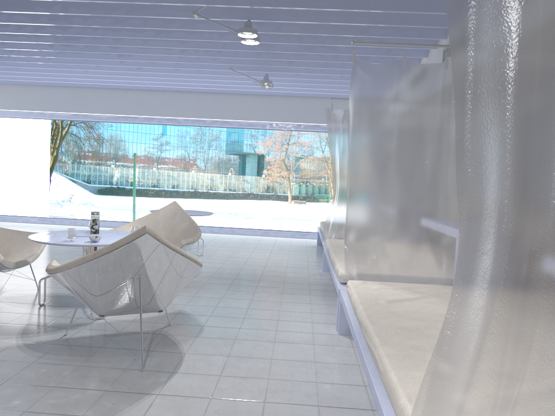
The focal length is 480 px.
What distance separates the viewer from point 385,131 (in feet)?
10.6

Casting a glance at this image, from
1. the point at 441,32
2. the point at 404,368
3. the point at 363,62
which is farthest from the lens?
the point at 441,32

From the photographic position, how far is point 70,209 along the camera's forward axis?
33.9ft

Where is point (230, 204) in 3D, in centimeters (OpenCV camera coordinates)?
(-100, -7, 1015)

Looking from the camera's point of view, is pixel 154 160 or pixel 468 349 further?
pixel 154 160

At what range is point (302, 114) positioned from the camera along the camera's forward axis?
323 inches

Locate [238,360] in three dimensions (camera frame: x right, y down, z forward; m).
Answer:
(-0.22, 0.86, 2.72)

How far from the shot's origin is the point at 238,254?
6.38 m

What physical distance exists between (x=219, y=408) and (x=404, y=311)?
1.01 meters

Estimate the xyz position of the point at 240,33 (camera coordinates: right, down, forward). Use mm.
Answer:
(-311, -1485, 4082)

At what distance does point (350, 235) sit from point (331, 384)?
111 cm

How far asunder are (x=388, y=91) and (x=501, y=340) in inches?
95.7

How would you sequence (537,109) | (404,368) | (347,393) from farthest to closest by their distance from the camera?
(347,393), (404,368), (537,109)

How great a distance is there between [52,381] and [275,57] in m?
4.43

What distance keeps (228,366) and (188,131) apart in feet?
26.4

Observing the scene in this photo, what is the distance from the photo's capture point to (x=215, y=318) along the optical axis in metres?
3.49

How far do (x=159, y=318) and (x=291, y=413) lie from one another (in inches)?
62.0

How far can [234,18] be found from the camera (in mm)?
4353

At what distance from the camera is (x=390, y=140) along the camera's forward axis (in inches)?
128

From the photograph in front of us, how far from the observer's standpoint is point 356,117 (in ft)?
10.5

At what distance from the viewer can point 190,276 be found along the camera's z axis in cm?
288

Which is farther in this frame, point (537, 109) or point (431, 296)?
point (431, 296)

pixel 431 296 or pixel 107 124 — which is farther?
pixel 107 124
